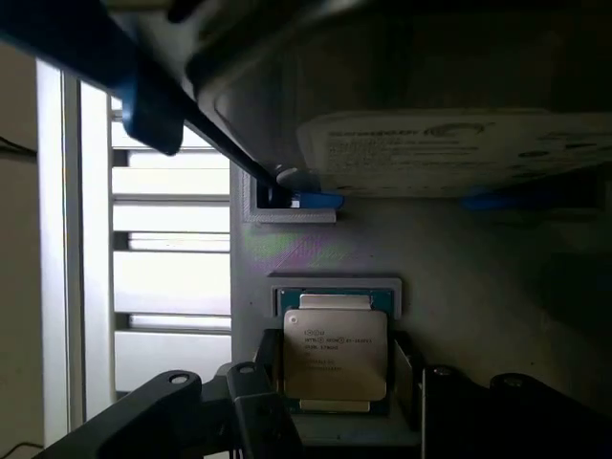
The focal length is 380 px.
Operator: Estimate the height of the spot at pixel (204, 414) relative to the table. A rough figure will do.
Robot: Approx. 0.08 m.
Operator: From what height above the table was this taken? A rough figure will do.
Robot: Approx. 0.17 m.
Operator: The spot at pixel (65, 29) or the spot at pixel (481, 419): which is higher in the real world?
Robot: The spot at pixel (65, 29).
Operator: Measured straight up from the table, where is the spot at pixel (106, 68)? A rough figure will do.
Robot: Approx. 0.13 m.
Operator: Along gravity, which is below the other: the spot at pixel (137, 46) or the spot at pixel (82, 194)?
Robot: The spot at pixel (82, 194).
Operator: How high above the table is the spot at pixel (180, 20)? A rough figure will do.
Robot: Approx. 0.14 m.
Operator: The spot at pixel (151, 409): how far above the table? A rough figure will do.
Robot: Approx. 0.09 m.
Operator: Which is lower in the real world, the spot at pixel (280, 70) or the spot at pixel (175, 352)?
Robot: The spot at pixel (175, 352).
